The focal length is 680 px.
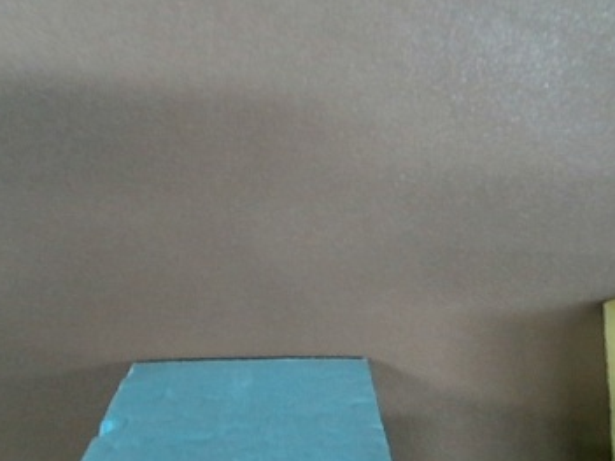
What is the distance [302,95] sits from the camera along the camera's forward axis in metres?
0.15

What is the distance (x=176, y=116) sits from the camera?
0.507 ft

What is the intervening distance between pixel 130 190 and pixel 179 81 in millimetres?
28

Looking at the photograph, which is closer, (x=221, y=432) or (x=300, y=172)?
(x=221, y=432)

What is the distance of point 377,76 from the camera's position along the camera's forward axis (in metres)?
0.15

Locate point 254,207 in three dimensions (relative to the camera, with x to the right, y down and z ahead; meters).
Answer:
(-0.012, -0.005, 0.159)

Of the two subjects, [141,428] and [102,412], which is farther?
[102,412]

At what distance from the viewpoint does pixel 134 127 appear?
0.507 ft

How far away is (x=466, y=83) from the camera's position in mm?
155

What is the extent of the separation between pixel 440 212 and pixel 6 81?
0.342 ft

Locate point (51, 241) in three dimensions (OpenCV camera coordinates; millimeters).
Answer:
(-61, 2, 159)

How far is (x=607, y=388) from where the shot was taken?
0.17 meters

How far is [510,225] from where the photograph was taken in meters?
0.16

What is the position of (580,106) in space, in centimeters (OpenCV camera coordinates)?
(6.3, -2.9, 15.7)

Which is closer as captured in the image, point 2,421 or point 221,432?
point 221,432

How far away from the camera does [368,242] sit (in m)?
0.16

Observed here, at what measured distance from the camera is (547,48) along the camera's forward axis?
0.506 ft

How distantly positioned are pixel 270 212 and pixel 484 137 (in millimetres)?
53

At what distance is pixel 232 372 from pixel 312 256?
1.32 inches

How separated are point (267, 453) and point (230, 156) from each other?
6.7 centimetres

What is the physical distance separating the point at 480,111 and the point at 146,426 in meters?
0.10
